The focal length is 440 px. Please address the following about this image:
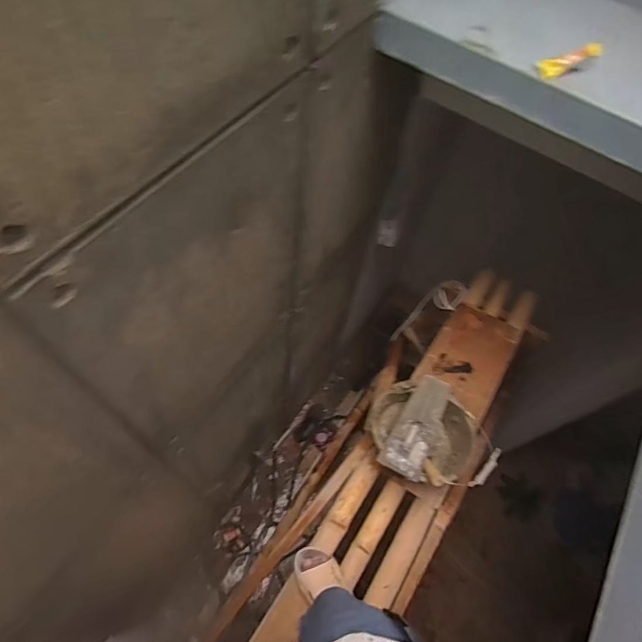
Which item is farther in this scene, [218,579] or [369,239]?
[218,579]

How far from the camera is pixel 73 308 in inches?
23.92

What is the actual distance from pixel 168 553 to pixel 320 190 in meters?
1.786

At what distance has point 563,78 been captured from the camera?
791 mm

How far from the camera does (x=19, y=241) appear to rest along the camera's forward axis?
0.481 m

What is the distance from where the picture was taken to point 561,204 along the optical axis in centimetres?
156.3

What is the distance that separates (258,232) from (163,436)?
23.67 inches

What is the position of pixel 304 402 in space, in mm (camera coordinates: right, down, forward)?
(-108, 528, 2814)

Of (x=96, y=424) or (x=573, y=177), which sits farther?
(x=573, y=177)

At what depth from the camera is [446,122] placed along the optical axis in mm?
1991

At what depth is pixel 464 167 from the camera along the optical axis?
1.996 metres

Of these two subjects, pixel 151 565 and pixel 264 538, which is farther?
pixel 264 538

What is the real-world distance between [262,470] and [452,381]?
1.624 metres

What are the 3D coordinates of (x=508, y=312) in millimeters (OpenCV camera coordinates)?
(691, -31, 1603)

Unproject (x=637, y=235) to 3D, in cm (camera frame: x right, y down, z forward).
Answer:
(90.5, -24.4, 124.8)

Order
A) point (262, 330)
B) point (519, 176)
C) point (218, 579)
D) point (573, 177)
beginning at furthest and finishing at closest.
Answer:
point (218, 579) > point (519, 176) > point (573, 177) > point (262, 330)

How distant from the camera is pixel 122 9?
0.429 meters

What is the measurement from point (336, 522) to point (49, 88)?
116.8cm

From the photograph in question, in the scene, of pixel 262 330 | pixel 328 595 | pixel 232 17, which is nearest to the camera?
pixel 232 17

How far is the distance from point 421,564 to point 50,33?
132.4cm

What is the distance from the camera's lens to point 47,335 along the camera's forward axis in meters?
0.596

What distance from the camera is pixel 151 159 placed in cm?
56.7

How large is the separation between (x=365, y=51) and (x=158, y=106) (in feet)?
1.746
